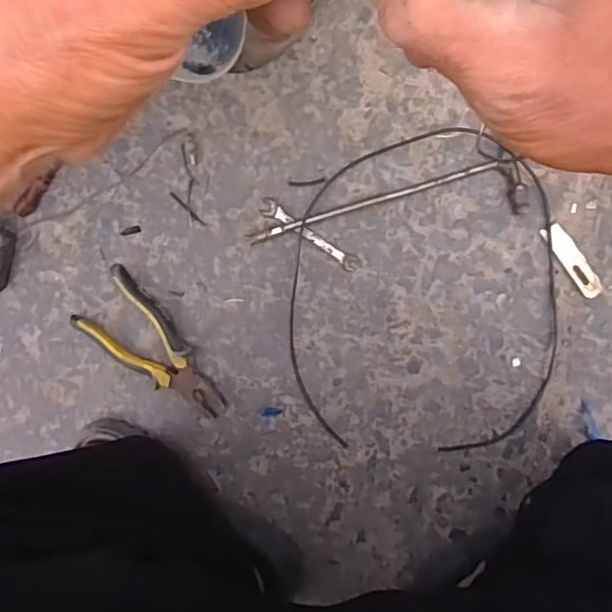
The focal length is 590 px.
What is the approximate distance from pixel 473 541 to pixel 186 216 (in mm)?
455

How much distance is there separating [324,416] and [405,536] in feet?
0.516

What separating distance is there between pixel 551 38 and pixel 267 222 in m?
0.481

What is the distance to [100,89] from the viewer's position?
0.515ft

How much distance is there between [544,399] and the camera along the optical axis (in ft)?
1.992

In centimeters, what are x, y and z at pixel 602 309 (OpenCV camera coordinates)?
(29.3, 0.3, 58.7)

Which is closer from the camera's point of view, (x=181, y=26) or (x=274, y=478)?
(x=181, y=26)

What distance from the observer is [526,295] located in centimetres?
59.6

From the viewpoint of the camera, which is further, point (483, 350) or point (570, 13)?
point (483, 350)

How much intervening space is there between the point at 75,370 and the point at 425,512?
0.420 meters

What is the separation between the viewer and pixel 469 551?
1.987 feet

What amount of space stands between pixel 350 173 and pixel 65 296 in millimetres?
346

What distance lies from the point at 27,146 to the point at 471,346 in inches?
20.08

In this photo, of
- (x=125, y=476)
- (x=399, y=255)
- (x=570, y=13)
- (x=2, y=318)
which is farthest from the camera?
(x=2, y=318)

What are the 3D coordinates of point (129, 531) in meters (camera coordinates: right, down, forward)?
(-0.134, 0.171, 0.450)

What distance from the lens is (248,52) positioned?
455 millimetres

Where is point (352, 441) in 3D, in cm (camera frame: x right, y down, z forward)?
(5.0, 14.6, 63.7)

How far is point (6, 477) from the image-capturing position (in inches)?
16.83

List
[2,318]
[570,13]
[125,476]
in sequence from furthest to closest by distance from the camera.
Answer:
[2,318], [125,476], [570,13]

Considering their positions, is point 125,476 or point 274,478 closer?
point 125,476

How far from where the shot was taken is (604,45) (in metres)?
0.148

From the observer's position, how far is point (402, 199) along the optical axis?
604 millimetres

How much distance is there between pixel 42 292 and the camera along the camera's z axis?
67.3 cm
